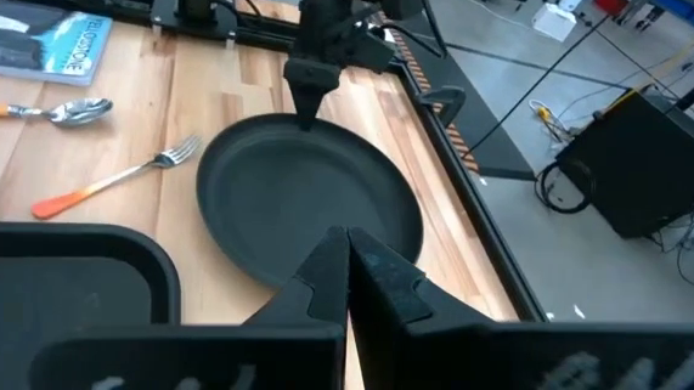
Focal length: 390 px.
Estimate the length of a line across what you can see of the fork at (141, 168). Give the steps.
Real span ≈ 17.9 cm
Edges: (34, 216), (199, 143)
Span in the image = √((199 - 34)² + (216 - 143)²) = 180 px
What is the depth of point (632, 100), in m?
2.018
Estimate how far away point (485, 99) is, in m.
2.729
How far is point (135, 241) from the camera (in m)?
0.335
